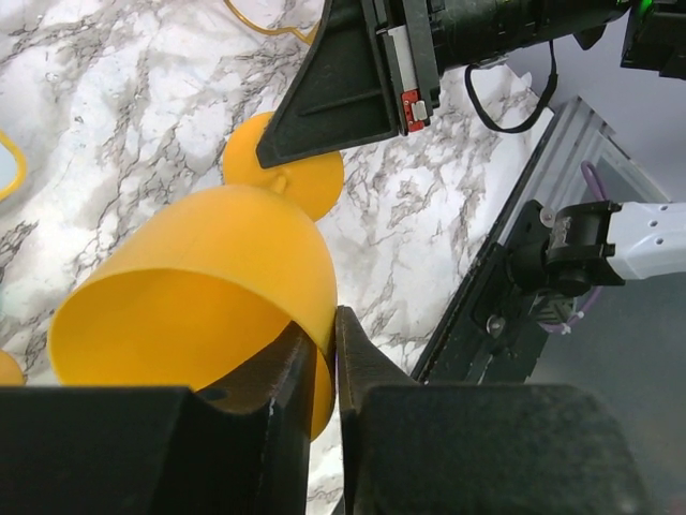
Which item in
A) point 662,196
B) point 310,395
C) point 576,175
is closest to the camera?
point 310,395

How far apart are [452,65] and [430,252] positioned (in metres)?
0.304

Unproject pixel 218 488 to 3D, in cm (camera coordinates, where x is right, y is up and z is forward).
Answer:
(-1.5, -2.6, 4.7)

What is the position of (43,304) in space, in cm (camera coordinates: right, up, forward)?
(-25.6, -3.5, 35.0)

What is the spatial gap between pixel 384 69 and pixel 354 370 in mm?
168

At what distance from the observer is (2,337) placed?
0.336 metres

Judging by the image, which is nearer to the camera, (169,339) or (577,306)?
(169,339)

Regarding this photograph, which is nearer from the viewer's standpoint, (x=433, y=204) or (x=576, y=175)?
(x=433, y=204)

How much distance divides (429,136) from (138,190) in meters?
0.345

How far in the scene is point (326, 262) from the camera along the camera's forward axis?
155 mm

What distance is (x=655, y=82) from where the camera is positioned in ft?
1.878

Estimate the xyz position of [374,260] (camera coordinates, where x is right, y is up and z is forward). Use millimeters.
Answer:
(32, 3, 475)

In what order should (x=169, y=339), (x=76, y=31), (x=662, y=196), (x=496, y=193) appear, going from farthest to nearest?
(x=662, y=196), (x=496, y=193), (x=76, y=31), (x=169, y=339)

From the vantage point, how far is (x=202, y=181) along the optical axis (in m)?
0.418

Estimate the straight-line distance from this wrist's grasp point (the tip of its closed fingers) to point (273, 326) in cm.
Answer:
3.2

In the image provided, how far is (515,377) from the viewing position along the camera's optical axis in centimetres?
51.6

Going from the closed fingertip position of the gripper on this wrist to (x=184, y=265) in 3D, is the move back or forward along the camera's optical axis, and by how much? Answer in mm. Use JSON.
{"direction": "back", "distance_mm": 51}

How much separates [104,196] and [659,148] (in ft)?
2.502

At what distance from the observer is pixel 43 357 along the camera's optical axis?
13.55 inches

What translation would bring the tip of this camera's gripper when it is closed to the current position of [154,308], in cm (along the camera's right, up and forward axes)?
(-6.4, 0.2, 0.5)

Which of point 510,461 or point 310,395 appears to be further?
point 310,395

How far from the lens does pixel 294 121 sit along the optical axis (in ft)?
0.756

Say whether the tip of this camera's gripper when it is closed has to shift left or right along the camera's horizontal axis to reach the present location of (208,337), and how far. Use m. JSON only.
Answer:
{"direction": "left", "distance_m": 0.047}

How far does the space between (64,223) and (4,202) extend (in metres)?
0.047

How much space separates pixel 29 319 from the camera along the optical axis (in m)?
0.345

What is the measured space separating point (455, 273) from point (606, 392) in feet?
0.930

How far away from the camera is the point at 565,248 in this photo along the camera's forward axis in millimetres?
427
